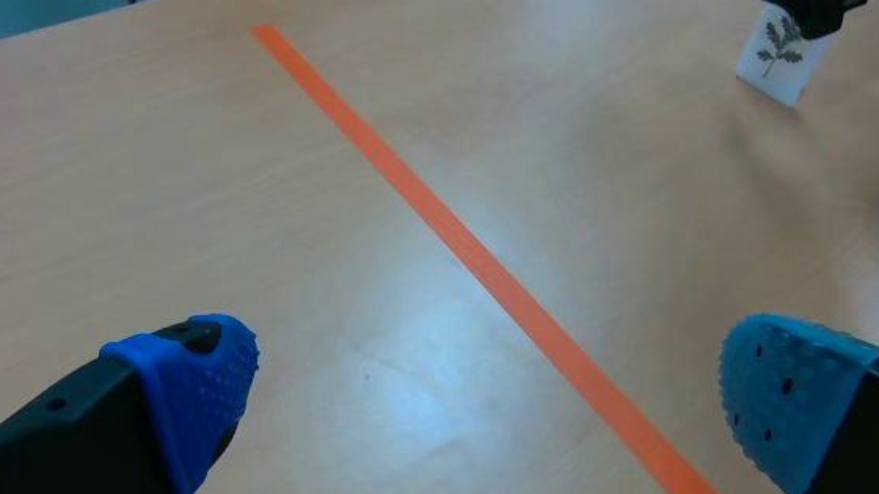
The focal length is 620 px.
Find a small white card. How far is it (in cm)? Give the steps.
Pixel: (780, 54)
Endpoints: (749, 39), (812, 71)
Apparent span = √((812 - 749)² + (71 - 39)²) = 71 px
Real span ≈ 5.7 cm
Distance from the camera = focal length · real span / apparent span = 620 · 5.7 / 71 = 49.8 cm
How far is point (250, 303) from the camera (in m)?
0.361
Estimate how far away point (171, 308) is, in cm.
35.8
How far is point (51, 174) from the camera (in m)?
0.418
